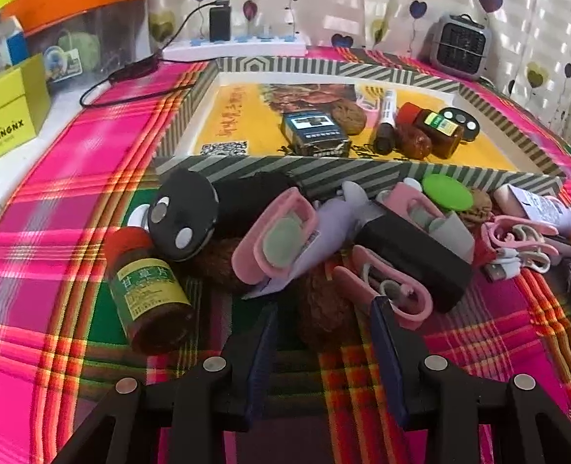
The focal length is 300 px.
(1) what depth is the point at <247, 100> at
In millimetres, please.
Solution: 291 mm
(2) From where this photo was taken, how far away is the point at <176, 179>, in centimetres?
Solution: 14.4 cm
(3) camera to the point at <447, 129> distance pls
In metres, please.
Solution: 0.208 m
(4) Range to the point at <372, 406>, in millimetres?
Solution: 104 mm
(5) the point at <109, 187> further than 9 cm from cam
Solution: Yes
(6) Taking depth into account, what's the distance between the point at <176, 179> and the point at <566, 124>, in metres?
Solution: 1.104 m
